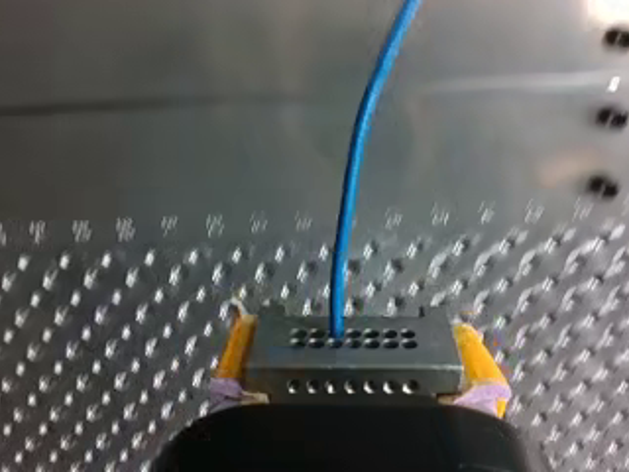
In the comparison between the surface at column 46, row 164 and the surface at column 57, row 449, the closer to the camera is the surface at column 46, row 164.
The distance from the surface at column 364, row 205 to the surface at column 61, row 197 is 0.13 metres.
The surface at column 164, row 382 is farther from the camera than the surface at column 565, row 176 by 0.06 metres.
Looking through the camera, the surface at column 61, row 197 is about 0.27 metres away.
The surface at column 248, row 258 has a depth from the camera of 0.27 metres.
The straight-line distance between the surface at column 57, row 449 and the surface at column 46, row 164 is 0.16 metres.
